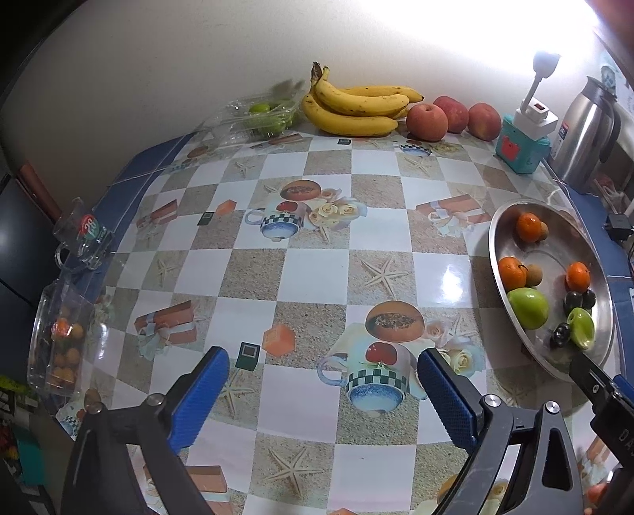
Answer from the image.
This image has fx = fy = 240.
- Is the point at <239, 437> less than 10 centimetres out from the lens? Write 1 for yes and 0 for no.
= 0
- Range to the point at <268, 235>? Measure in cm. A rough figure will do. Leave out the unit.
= 27
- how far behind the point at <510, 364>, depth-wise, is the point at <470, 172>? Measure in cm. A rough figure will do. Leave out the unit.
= 12
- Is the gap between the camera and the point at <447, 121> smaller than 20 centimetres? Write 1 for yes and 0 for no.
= 0
